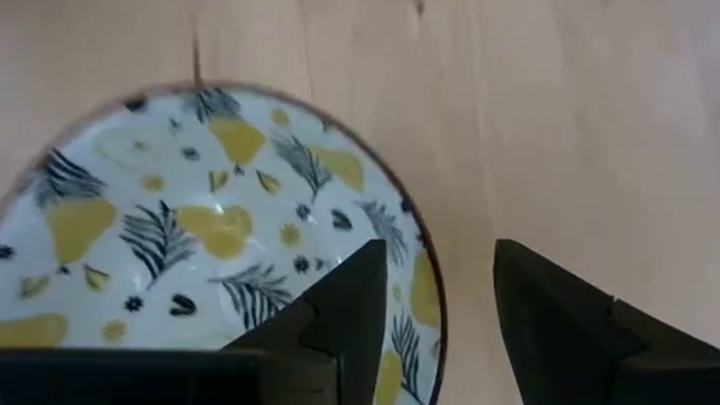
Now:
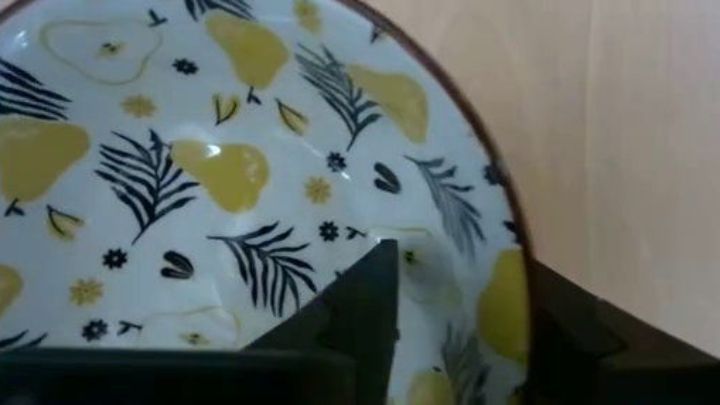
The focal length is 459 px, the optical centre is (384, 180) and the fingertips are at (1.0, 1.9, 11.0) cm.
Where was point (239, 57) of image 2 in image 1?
[230, 144]
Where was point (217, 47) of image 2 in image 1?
[214, 139]
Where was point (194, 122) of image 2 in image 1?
[194, 192]
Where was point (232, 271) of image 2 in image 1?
[227, 305]
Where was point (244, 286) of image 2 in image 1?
[237, 317]
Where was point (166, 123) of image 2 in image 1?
[172, 195]
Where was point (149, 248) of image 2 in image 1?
[160, 293]
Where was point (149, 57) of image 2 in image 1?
[164, 149]
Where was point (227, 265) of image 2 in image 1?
[223, 301]
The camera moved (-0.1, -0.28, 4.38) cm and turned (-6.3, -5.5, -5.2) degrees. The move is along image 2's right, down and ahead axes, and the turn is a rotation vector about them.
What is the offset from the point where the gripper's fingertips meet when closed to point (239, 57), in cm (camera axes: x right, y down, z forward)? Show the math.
Match in image 1: (230, 144)
Lens distortion: small
Without the rotation = (230, 144) rotated by (6.3, 5.5, 5.2) degrees = (282, 82)
Shift in x = 282 - 239 = 43 px
Pixels from centre = 282 - 384 = -102 px
Depth = (focal length * move right - pixels from centre * move ahead) / shift = (459 * (-0.1) - (-102) * 4.38) / 43 = (-45.9 - (-446.76)) / 43 = 400.86 / 43 = 9.3 cm
Right of the camera = (x - centre x) * depth / focal length = (239 - 384) * 9.3 / 459 = -2.9 cm
Down from the camera = (y - centre y) * depth / focal length = (57 - 180) * 9.3 / 459 = -2.5 cm
Offset = (right, down, depth) - fingertips = (-2.9, -2.5, 9.3) - (1.0, 1.9, 11.0) = (-3.9, -4.4, -1.7) cm
Between the fingers? no
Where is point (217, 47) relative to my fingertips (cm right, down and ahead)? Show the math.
Match in image 1: (214, 139)
Lens distortion: small
Without the rotation = (214, 139) rotated by (6.3, 5.5, 5.2) degrees = (267, 76)
Shift in x = 267 - 217 = 50 px
Pixels from centre = 267 - 384 = -117 px
Depth = (focal length * move right - pixels from centre * move ahead) / shift = (459 * (-0.1) - (-117) * 4.38) / 50 = (-45.9 - (-512.46)) / 50 = 466.56 / 50 = 9.3 cm
Right of the camera = (x - centre x) * depth / focal length = (217 - 384) * 9.3 / 459 = -3.4 cm
Down from the camera = (y - centre y) * depth / focal length = (47 - 180) * 9.3 / 459 = -2.7 cm
Offset = (right, down, depth) - fingertips = (-3.4, -2.7, 9.3) - (1.0, 1.9, 11.0) = (-4.4, -4.6, -1.7) cm
Between the fingers? no
